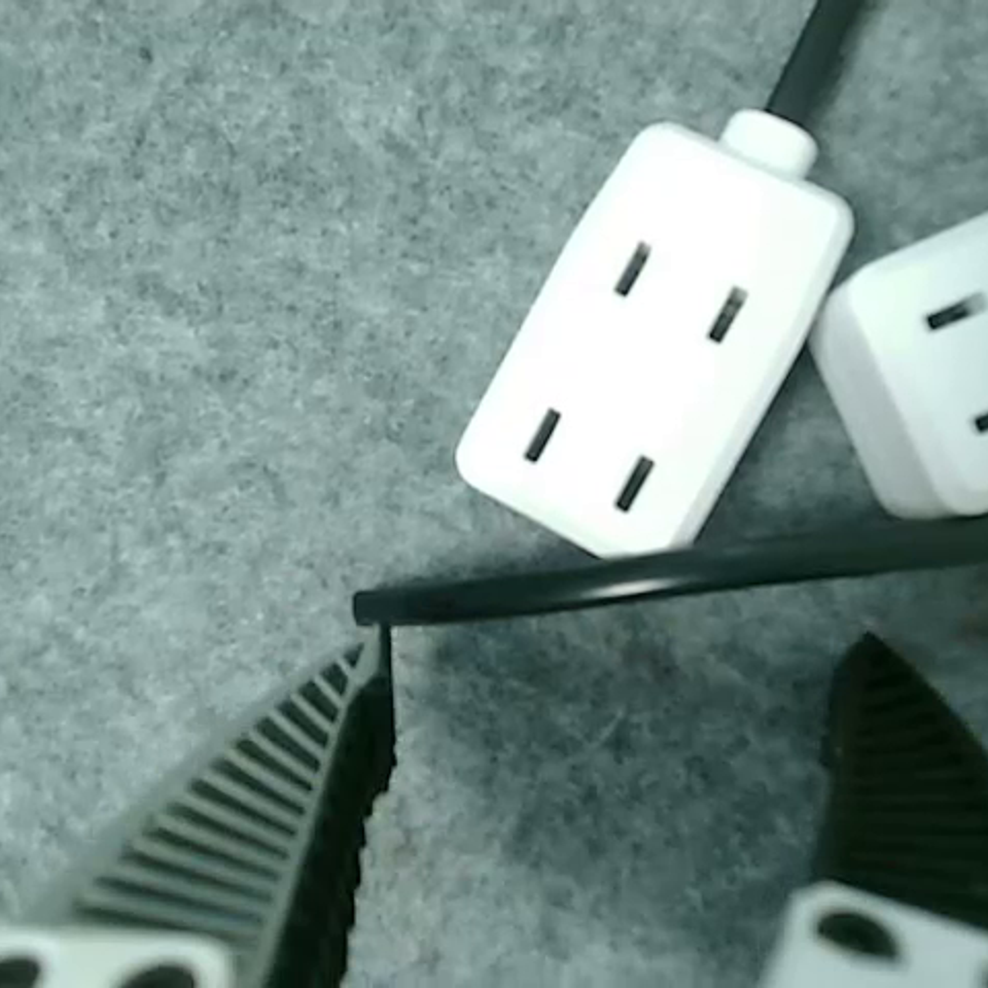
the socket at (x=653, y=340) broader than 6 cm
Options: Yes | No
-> No
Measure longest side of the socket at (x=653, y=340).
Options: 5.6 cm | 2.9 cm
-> 5.6 cm
